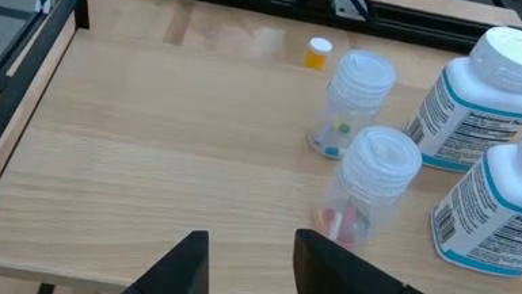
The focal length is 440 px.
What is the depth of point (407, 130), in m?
0.292
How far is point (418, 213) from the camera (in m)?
0.255
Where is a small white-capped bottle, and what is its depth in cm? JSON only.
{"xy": [482, 102], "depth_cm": 23.7}
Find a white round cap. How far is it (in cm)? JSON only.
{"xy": [514, 60], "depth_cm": 22.0}
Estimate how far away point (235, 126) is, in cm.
28.1
